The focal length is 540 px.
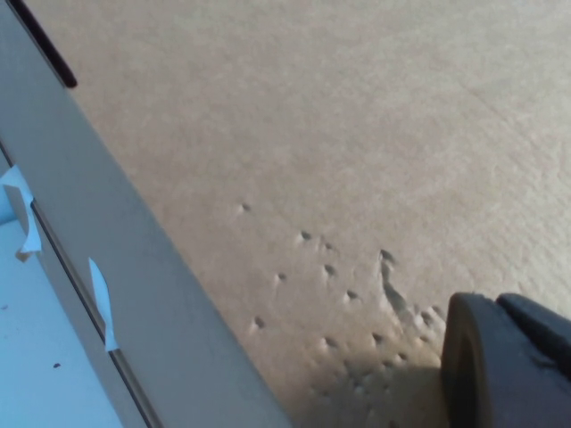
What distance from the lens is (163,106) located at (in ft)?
0.48

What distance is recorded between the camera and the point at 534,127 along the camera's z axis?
6.67 inches

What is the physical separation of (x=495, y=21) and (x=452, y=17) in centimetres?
1.7

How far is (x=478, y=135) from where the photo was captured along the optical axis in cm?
16.3

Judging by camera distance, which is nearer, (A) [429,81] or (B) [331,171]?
(B) [331,171]

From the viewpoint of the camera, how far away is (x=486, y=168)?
154mm

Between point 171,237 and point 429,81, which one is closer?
point 171,237

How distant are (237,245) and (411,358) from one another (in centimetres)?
4.5

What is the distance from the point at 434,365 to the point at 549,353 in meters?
0.03

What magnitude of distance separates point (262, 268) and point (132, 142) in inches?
1.90

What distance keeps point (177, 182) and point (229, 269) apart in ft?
0.09

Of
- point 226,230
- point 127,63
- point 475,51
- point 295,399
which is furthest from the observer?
point 475,51

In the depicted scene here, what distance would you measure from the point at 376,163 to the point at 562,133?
0.07 meters

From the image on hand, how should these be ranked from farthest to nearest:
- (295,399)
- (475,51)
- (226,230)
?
(475,51), (226,230), (295,399)

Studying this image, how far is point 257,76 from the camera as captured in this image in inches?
6.33

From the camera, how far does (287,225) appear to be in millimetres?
130

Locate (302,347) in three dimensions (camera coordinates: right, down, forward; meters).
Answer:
(0.005, 0.026, 0.111)

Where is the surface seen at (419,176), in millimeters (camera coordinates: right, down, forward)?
(38, -12, 147)

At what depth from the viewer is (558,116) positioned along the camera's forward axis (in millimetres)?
175

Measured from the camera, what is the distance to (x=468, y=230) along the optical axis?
13.9 centimetres

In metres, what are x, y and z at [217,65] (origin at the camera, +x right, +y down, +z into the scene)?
(-0.018, -0.046, 0.160)

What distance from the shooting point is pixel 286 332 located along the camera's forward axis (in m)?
0.11

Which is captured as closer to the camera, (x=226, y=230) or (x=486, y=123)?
(x=226, y=230)
